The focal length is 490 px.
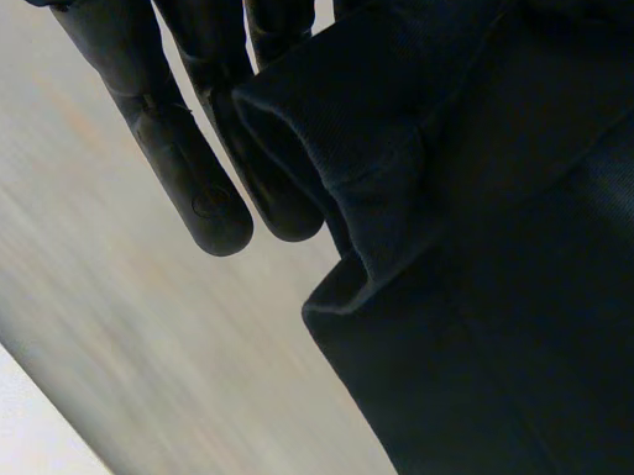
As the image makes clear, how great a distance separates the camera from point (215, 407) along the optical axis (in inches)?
22.06

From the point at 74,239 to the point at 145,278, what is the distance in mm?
88

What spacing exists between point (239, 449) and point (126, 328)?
7.45 inches

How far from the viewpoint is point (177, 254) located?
555 mm

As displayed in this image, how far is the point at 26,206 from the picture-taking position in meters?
0.556

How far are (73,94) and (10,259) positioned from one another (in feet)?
0.647

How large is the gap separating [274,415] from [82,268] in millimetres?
274

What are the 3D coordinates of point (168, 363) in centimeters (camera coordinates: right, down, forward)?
(-16.8, 14.4, 56.1)

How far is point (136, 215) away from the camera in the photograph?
0.554 metres

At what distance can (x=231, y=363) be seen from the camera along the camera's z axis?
558 millimetres

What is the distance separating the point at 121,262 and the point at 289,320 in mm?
199

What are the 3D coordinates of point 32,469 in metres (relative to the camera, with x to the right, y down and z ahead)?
(-0.305, 0.250, 0.535)

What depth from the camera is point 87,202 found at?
21.81 inches

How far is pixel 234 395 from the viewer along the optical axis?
1.834 feet

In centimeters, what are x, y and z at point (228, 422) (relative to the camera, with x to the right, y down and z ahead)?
(-10.2, 21.3, 56.0)

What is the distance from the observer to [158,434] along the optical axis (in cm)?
56.4

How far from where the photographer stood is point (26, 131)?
0.551 metres

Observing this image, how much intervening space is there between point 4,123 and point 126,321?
25.3 centimetres
